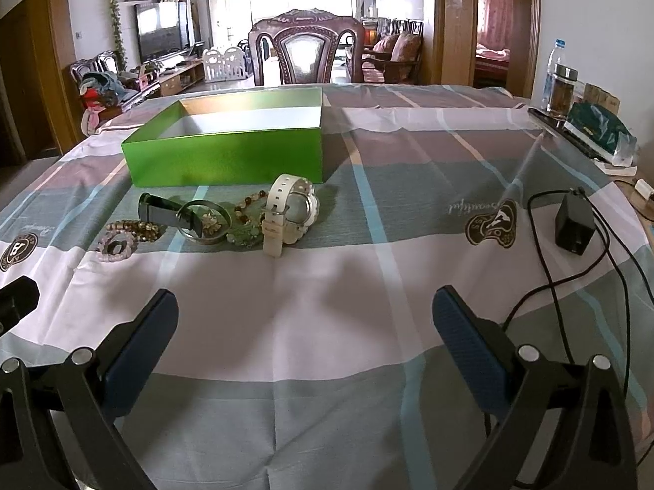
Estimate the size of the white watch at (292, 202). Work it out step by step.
Real span ≈ 6.3 cm
Opposite edges: (285, 243), (298, 176)
Span in pixels = √((298 - 285)² + (243 - 176)²) = 68 px
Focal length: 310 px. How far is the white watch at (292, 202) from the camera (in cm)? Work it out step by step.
Depth = focal length · real span / span in pixels = 310 · 6.3 / 68 = 28.7 cm
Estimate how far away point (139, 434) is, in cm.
13.6
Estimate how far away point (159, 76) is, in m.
3.621
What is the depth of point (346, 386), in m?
0.173
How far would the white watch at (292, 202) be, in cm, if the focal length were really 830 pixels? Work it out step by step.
Depth = focal length · real span / span in pixels = 830 · 6.3 / 68 = 76.9 cm
